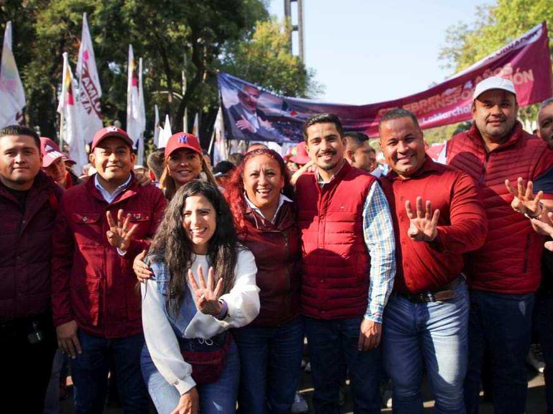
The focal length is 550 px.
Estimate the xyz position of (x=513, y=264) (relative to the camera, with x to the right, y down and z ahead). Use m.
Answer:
(1.33, 0.32, 3.07)

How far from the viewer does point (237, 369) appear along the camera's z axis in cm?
294

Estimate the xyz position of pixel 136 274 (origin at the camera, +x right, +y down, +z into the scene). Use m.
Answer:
(-0.78, 0.38, 3.11)

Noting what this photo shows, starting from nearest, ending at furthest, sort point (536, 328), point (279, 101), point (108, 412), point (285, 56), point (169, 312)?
point (169, 312), point (536, 328), point (108, 412), point (279, 101), point (285, 56)

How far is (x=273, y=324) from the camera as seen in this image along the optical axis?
304 cm

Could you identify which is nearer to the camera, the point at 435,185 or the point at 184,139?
the point at 435,185

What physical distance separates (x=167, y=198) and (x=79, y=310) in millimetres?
1121

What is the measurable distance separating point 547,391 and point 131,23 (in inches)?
870

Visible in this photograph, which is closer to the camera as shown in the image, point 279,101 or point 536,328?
point 536,328

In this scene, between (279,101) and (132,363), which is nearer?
(132,363)

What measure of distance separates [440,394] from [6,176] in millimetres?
2718

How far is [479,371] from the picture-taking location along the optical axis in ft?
11.0

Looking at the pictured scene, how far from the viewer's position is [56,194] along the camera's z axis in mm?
3429

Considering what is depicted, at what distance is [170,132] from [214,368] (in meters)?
11.6

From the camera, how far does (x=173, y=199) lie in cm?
295

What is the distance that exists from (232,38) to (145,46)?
15.7 feet

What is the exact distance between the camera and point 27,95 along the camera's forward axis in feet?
85.0

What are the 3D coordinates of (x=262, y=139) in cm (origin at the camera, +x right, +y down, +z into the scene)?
(-20, -99, 811)

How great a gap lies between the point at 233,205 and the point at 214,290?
0.60 m

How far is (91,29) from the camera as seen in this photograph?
2275cm

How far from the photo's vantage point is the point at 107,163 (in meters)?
3.29

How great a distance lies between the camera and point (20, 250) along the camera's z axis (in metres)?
3.15

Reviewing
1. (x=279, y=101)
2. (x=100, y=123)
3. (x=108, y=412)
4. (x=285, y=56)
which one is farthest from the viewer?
(x=285, y=56)
